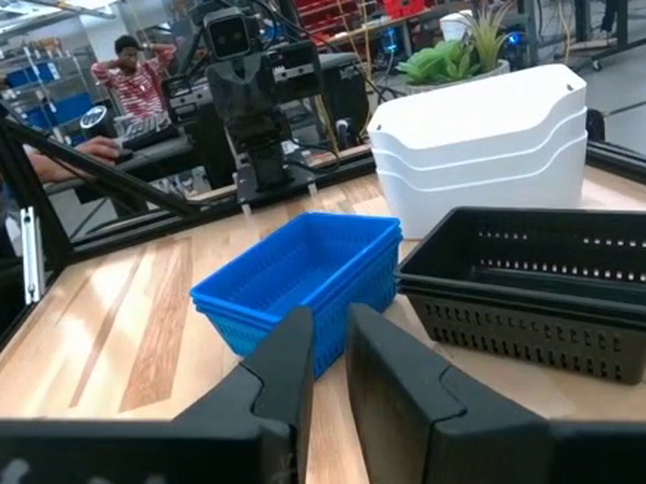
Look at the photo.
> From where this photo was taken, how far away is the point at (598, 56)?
137.5 inches.
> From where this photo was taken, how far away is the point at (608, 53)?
137.8 inches.
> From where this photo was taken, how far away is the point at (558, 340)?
11.6 inches.
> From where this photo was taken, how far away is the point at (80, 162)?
28.8 inches.
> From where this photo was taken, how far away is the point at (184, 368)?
16.1 inches.
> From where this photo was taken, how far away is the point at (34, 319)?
22.2 inches.
